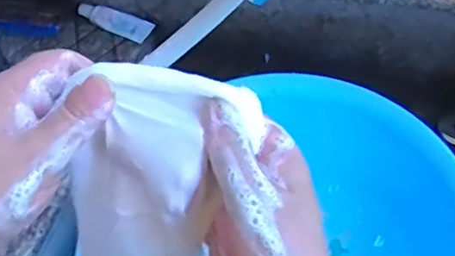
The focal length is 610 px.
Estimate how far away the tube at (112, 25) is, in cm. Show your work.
Opposite edges: (77, 7), (149, 34)
Actual size ≈ 9.3 cm
Apparent size = √((149 − 77)² + (34 − 7)²) = 77 px
Distance = focal length × actual size / apparent size = 610 × 9.3 / 77 = 73.7 cm
